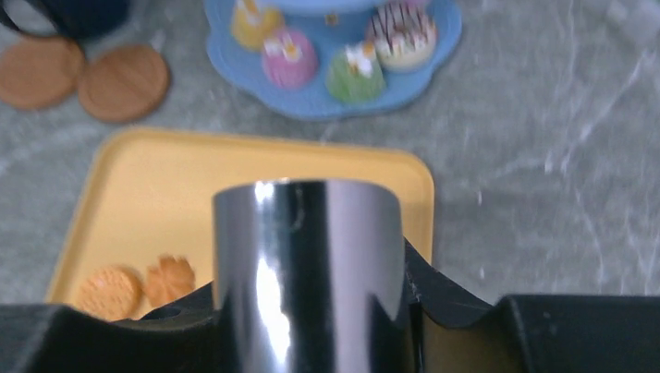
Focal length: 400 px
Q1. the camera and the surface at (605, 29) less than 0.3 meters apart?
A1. No.

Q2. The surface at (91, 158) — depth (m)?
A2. 0.397 meters.

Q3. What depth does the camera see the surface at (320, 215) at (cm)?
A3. 8.7 centimeters.

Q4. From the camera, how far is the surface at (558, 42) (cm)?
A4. 41.0 centimeters.

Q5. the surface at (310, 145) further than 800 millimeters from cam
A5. No.

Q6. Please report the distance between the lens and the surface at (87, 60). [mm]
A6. 436 millimeters.

